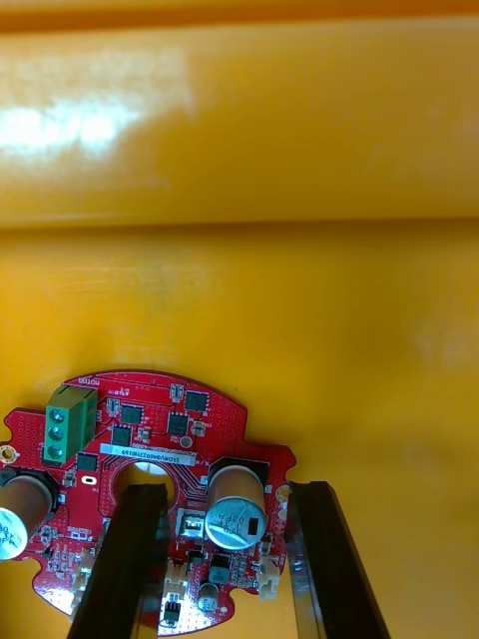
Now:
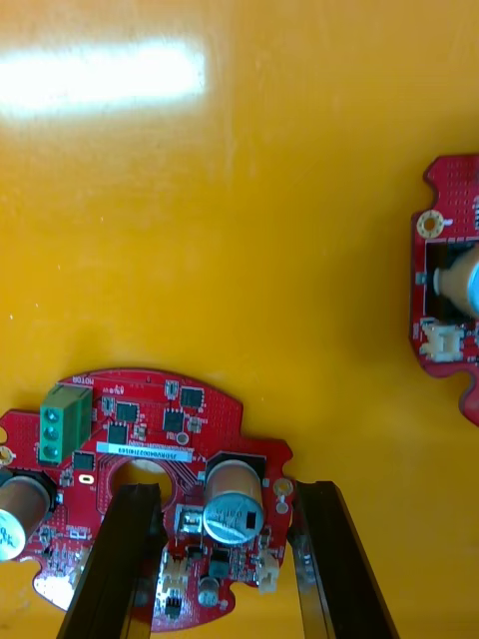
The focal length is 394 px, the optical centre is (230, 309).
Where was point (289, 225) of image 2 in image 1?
[462, 464]
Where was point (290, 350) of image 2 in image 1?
[444, 546]
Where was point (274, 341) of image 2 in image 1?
[432, 540]
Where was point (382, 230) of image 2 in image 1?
out of view
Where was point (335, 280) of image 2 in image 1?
out of view
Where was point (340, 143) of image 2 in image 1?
out of view
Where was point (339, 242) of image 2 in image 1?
out of view
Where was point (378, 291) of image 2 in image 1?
out of view
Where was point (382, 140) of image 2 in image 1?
out of view
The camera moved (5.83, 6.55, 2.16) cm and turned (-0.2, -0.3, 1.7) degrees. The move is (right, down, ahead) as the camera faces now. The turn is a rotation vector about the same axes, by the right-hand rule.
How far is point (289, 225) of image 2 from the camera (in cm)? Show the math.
Same point in image 1: (462, 464)
Lens distortion: small
Without the rotation = (462, 464) rotated by (0.2, 0.3, -1.7) degrees = (469, 456)
Disparity in y = 456 - 225 = 231 px
Pixels from centre = 456 - 309 = 147 px
Depth = (focal length * move down - pixels from centre * move ahead) / disparity = (394 * 6.55 - 147 * 2.16) / 231 = (2580.7 - 317.52) / 231 = 2263.18 / 231 = 9.8 cm
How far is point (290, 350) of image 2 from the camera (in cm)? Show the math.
Same point in image 1: (444, 546)
Lens distortion: small
Without the rotation = (444, 546) rotated by (0.2, 0.3, -1.7) degrees = (453, 538)
Disparity in y = 538 - 350 = 188 px
Pixels from centre = 538 - 309 = 229 px
Depth = (focal length * move down - pixels from centre * move ahead) / disparity = (394 * 6.55 - 229 * 2.16) / 188 = (2580.7 - 494.64) / 188 = 2086.06 / 188 = 11.1 cm
